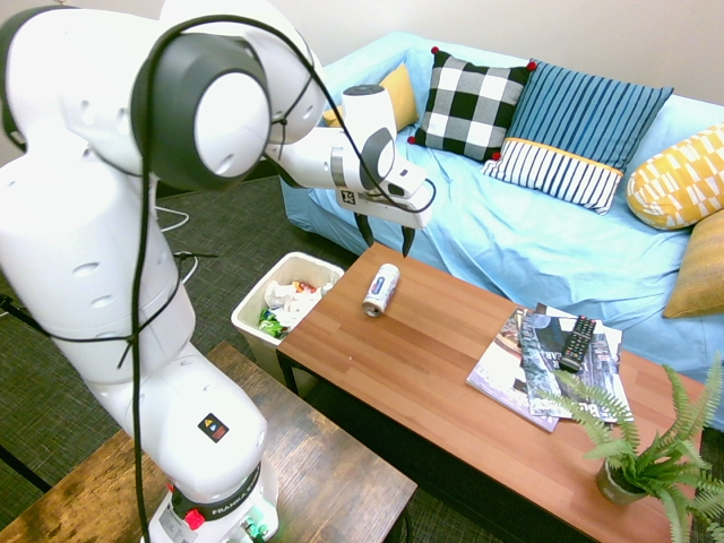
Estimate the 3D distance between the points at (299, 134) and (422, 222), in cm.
37.8
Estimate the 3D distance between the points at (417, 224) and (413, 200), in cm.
5.8
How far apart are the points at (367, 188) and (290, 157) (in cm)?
12.7
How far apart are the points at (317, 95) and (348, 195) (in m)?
0.42
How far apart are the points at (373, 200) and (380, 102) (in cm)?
20.3
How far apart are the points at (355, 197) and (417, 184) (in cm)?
14.6
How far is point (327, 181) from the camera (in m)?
0.71
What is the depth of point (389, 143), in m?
0.71
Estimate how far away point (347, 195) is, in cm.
89.8
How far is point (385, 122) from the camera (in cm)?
72.9
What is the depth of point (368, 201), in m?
0.88
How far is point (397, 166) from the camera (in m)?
0.80
